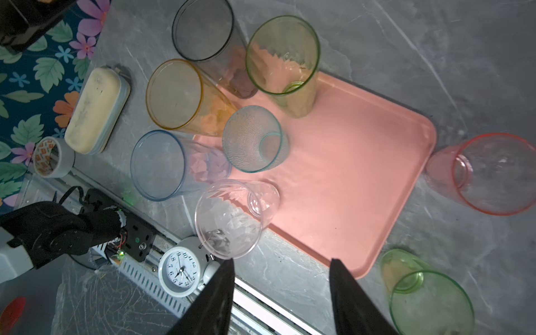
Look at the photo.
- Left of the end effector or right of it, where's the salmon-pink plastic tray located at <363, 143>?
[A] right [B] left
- [A] right
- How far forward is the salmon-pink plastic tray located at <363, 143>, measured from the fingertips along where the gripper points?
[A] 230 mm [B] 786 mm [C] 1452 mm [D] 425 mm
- [A] 230 mm
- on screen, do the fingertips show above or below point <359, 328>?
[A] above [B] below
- [A] above
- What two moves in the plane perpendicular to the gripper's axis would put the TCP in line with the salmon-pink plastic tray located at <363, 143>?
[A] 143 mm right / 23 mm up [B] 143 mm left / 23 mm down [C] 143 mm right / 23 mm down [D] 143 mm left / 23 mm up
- [C] 143 mm right / 23 mm down
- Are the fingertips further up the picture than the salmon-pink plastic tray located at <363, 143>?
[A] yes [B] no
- [B] no
